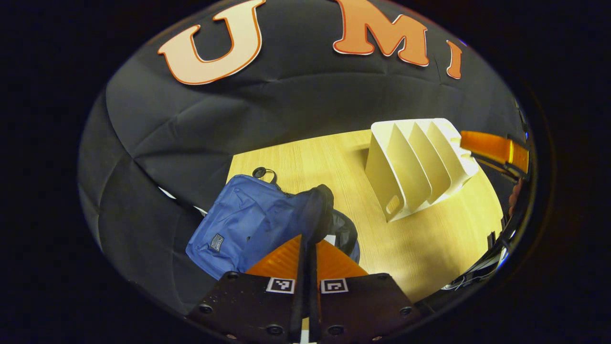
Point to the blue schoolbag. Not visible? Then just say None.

[243, 224]

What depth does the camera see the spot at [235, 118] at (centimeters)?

~46.1 cm

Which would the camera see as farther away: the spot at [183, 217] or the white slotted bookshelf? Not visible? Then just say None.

the spot at [183, 217]

